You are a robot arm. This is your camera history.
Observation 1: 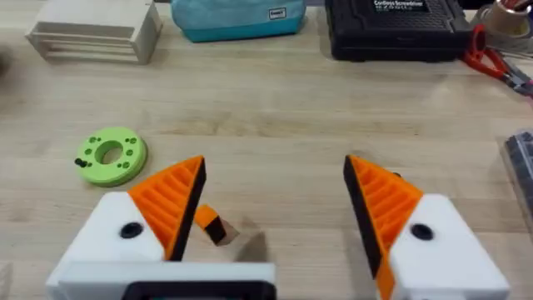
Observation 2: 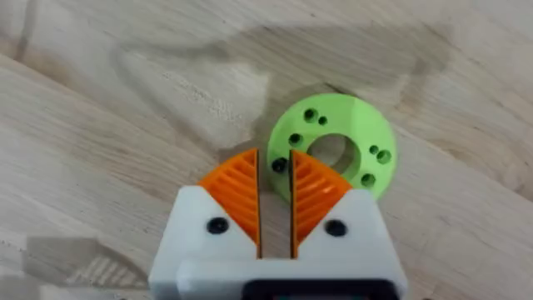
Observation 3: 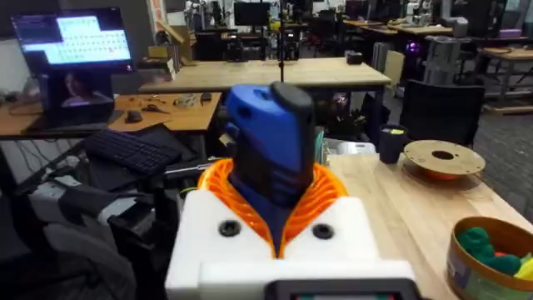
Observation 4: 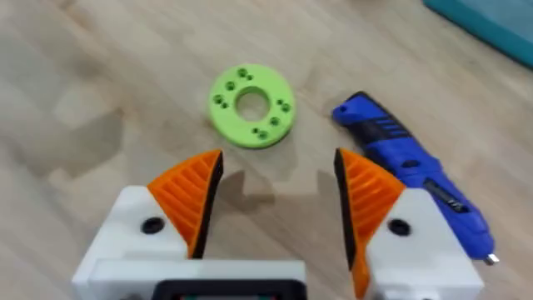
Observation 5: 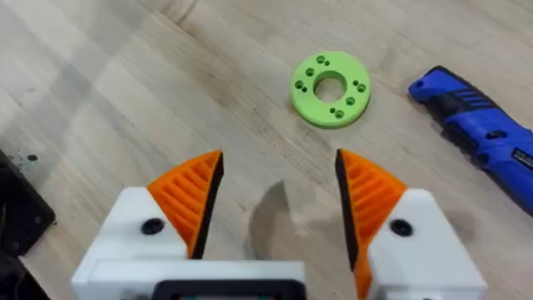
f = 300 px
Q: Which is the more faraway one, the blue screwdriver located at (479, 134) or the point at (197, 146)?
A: the point at (197, 146)
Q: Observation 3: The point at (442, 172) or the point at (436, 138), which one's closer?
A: the point at (442, 172)
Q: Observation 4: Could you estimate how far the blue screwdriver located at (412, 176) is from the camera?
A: around 29.5 cm
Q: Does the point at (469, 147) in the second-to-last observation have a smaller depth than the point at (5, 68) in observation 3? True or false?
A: true
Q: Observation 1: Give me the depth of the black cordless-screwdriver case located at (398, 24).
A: around 50.1 cm
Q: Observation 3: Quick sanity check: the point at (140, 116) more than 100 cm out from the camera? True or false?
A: true
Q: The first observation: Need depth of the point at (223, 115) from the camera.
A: around 48.1 cm
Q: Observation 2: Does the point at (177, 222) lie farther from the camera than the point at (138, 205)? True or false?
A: false
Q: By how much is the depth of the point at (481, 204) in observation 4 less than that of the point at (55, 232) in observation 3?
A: 15.7 cm
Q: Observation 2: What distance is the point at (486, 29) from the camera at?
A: around 21.0 cm
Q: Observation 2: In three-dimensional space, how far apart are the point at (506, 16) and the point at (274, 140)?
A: around 18.0 cm
